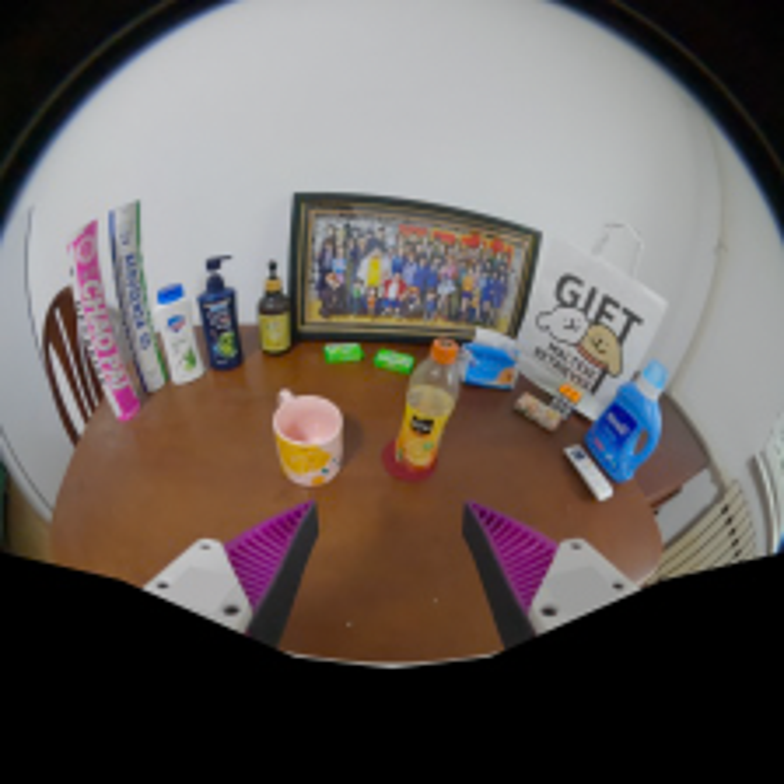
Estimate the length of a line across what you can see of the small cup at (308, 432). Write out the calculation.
Physical span: about 12.5 cm
Opposite edges: (308, 397), (308, 484)
Apparent span = 484 - 397 = 87 px
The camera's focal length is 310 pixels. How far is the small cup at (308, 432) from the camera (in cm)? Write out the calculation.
Depth = focal length * physical span / apparent span = 310 * 12.5 / 87 = 44.5 cm
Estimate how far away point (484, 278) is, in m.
0.725
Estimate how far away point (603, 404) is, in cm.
59.1
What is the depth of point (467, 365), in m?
0.650
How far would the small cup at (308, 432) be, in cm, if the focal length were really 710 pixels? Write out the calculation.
Depth = focal length * physical span / apparent span = 710 * 12.5 / 87 = 102.0 cm
